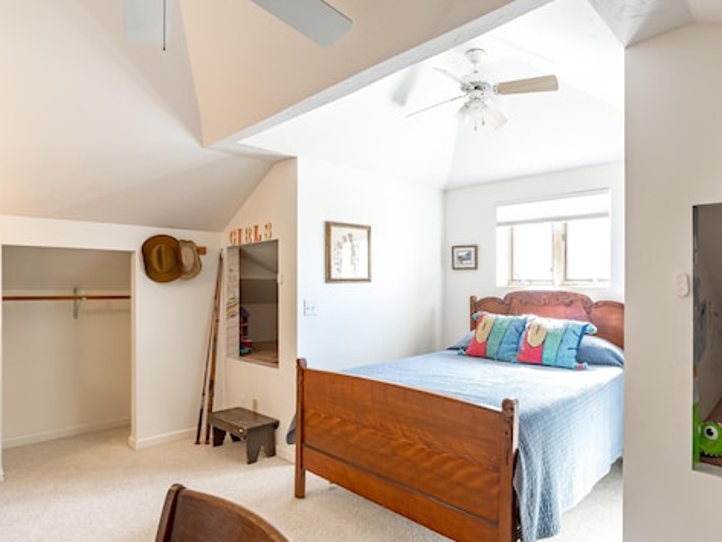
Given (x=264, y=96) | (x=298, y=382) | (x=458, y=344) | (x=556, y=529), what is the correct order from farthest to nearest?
(x=458, y=344), (x=298, y=382), (x=264, y=96), (x=556, y=529)

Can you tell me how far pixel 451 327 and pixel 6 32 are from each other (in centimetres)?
389

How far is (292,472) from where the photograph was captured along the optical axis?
10.9 feet

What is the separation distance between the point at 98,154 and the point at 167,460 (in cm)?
222

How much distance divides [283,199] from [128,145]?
3.51 feet

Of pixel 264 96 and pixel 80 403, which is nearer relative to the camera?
pixel 264 96

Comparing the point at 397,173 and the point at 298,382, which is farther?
the point at 397,173

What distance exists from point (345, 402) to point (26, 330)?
2928mm

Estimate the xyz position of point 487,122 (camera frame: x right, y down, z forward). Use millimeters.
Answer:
(815, -949, 2916)

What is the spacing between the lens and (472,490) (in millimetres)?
1996

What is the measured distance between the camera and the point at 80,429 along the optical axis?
4217 mm

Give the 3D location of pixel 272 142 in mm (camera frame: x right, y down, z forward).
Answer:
(-605, -889, 3226)

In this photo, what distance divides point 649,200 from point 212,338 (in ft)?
11.8

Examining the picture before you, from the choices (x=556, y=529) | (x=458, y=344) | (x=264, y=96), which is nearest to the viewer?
(x=556, y=529)

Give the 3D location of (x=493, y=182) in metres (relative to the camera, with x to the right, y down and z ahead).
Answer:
(1.25, -0.84, 4.30)

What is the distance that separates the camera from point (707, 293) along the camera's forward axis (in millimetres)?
1868

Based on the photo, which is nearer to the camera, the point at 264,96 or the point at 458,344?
the point at 264,96

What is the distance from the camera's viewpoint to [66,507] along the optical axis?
287 cm

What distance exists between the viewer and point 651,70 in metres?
1.51

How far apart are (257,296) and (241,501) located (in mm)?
2508

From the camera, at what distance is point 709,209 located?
160 cm

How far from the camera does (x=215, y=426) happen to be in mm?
3661

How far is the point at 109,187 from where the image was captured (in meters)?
3.35
